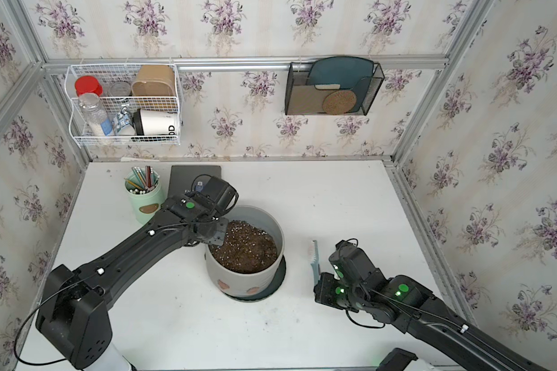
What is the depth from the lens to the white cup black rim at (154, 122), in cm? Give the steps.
Opposite edges: (132, 122), (177, 122)
True size ≈ 12.5 cm
Size in pixels = 177 - 132 = 45 px
Focal length ≈ 330 px
Depth = focal length × true size / size in pixels = 330 × 12.5 / 45 = 91.7 cm
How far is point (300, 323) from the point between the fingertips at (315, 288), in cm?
12.1
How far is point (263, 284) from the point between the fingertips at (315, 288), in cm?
12.7
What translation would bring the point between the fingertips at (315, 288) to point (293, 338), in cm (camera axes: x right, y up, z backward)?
-4.8, -13.9, -3.5
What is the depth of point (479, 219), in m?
0.908
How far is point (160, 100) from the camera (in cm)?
94.0
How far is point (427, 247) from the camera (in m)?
1.018
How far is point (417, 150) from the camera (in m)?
1.165
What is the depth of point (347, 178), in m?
1.184
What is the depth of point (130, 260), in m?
0.486
